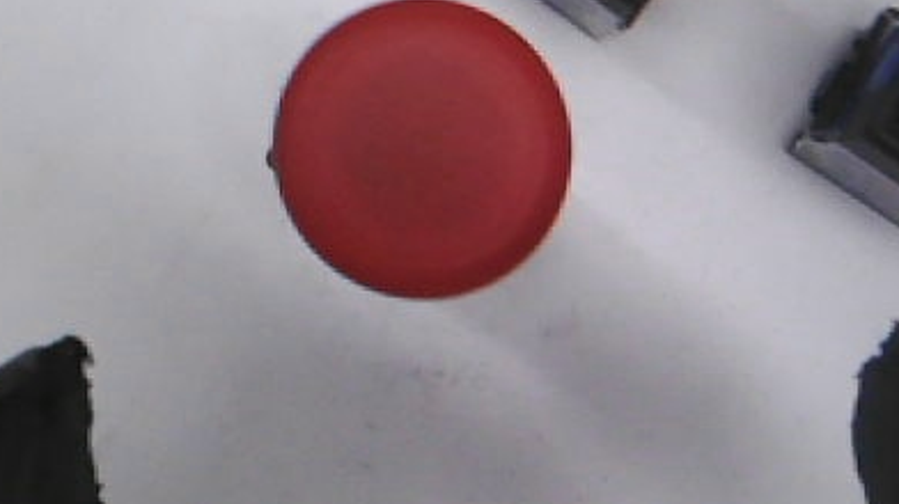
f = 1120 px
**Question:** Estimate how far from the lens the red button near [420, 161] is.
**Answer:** Approx. 14.1 cm.

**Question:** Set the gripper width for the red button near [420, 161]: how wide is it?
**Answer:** Approx. 3.8 cm.

